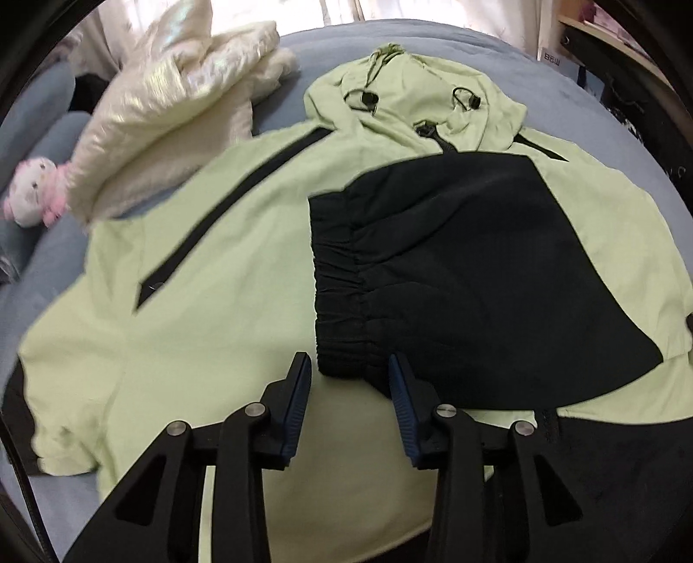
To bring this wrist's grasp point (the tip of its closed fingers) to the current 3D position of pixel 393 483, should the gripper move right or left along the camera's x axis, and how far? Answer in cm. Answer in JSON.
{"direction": "right", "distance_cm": 2.1}

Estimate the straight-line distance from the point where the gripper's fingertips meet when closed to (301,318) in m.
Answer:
0.031

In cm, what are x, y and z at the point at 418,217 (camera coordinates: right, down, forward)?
(4.4, -4.6, 15.2)

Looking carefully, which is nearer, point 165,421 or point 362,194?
point 165,421

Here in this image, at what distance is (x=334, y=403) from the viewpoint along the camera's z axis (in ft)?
0.377

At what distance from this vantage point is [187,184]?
0.666 ft

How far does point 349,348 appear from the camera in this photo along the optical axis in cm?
12.0

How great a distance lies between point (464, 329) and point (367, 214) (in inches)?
3.40

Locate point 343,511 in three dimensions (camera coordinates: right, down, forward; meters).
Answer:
(-0.001, 0.092, 0.085)

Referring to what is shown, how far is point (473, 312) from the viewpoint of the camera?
0.397 feet

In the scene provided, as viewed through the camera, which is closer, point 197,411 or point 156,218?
point 197,411

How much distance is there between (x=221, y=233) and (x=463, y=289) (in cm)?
15.3

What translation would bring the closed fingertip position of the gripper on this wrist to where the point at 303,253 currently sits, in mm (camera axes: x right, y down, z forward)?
(-23, -58, 20)

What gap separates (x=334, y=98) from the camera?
0.212 m

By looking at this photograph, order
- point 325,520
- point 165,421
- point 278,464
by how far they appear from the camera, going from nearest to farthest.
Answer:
point 278,464 → point 325,520 → point 165,421

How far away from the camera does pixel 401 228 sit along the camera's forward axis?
15.0 centimetres

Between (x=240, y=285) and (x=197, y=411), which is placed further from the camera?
(x=240, y=285)

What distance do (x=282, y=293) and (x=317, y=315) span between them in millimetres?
24

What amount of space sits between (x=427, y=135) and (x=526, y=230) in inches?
4.80

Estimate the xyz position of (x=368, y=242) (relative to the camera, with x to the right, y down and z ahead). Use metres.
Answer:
(0.013, -0.029, 0.147)

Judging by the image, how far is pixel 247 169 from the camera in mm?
189

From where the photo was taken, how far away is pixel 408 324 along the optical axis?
12.1 cm

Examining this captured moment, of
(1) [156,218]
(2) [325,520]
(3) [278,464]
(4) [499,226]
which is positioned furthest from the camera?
(1) [156,218]

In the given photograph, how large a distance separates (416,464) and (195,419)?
0.346 ft

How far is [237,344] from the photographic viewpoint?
0.126 metres

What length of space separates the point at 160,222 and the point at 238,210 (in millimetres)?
87

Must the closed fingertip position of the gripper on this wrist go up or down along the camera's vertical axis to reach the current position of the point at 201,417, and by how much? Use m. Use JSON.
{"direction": "down", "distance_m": 0.026}
